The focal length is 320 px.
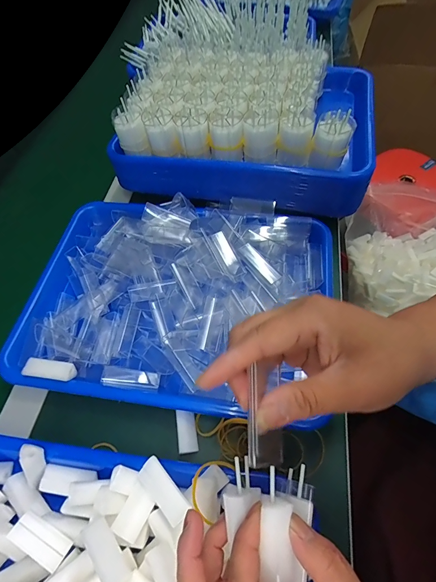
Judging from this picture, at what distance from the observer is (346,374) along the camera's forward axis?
17.1cm

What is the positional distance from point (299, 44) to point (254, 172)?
0.321 meters

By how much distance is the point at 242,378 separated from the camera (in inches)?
7.44

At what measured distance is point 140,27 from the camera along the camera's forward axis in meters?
0.605

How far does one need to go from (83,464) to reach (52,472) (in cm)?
2.7

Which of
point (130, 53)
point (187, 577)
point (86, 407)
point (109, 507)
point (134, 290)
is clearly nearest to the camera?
point (187, 577)

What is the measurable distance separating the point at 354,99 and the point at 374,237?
1.575 feet

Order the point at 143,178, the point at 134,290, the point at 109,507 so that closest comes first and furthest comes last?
the point at 109,507, the point at 134,290, the point at 143,178

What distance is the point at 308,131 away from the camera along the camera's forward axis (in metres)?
0.356

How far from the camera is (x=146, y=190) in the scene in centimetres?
44.3

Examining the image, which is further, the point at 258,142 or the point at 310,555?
the point at 258,142

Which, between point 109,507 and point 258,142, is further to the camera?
point 258,142

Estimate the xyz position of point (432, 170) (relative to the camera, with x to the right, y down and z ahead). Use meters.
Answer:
(0.664, -0.373, 0.991)

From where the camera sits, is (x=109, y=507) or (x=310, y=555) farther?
(x=109, y=507)

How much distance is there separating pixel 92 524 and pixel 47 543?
0.053m

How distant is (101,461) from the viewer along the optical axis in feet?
0.898

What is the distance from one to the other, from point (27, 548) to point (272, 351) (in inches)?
9.68

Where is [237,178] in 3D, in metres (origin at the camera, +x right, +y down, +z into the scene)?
(0.024, -0.138, 0.394)

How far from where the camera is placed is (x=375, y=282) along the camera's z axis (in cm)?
81.4

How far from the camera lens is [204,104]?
0.388 m

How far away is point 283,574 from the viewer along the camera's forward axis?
6.70 inches

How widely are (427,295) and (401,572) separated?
28.64 inches

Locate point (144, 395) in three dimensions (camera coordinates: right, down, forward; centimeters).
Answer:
(-6.9, 9.9, 30.4)
